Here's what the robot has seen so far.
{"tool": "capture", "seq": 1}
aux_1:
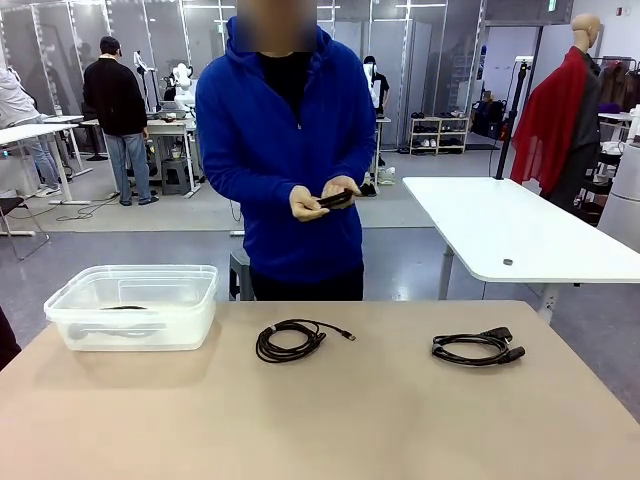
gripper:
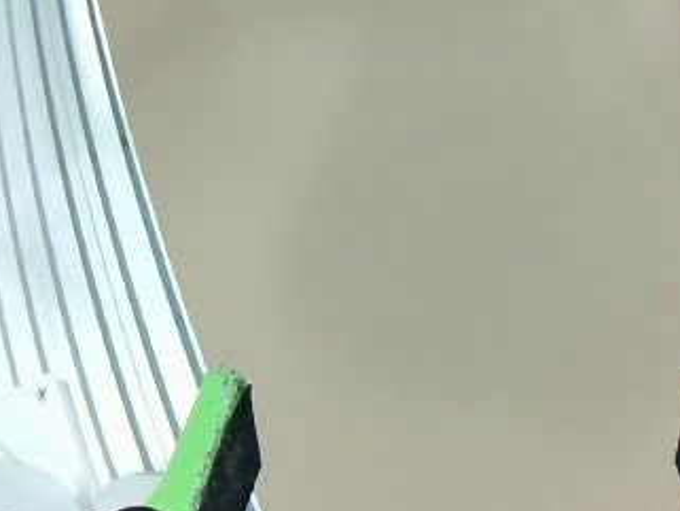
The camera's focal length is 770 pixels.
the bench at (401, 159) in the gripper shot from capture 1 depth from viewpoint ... 412 mm
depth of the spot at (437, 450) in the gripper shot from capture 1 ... 359 mm
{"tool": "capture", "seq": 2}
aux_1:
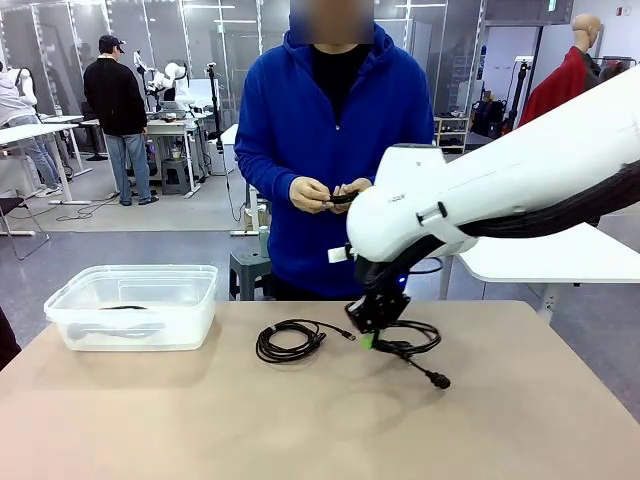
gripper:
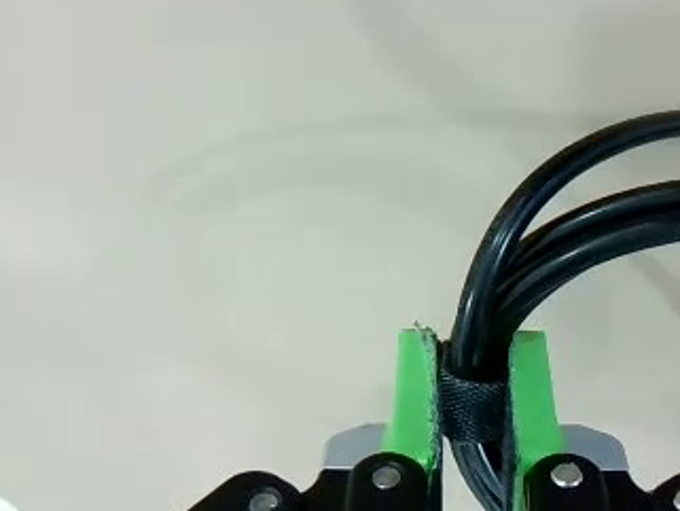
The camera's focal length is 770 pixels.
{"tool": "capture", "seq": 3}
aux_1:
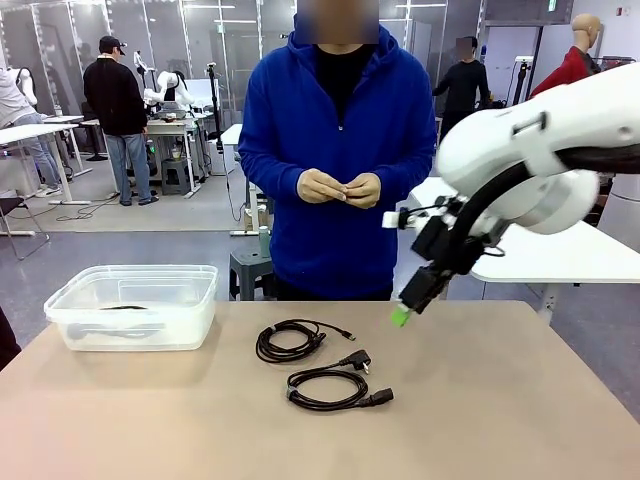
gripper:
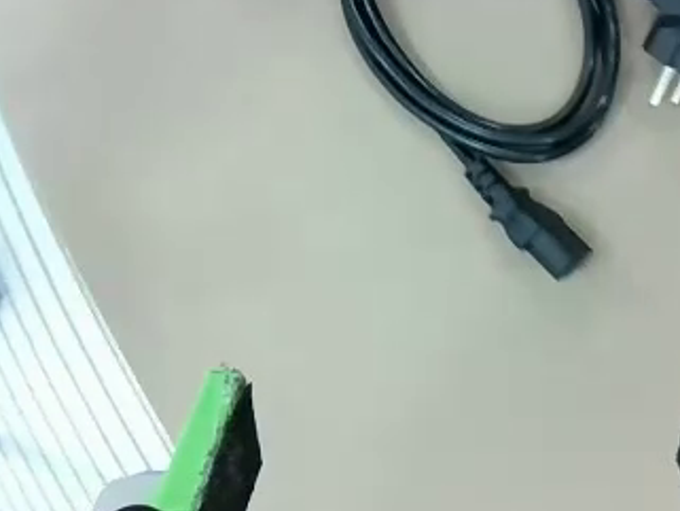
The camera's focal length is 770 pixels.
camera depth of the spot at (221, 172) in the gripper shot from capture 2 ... 265 mm
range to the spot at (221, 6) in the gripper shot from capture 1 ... 473 mm
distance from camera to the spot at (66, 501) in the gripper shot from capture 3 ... 670 mm
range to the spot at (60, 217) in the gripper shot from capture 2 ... 288 mm
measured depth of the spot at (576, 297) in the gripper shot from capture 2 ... 255 mm
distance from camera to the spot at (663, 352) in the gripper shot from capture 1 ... 350 mm
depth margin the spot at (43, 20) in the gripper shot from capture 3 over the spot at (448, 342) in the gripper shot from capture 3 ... 89 mm
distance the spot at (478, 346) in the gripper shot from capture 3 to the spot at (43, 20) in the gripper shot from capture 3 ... 320 mm
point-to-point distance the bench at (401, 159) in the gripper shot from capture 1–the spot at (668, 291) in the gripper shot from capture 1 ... 159 mm
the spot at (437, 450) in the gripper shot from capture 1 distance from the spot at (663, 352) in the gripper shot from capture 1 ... 121 mm
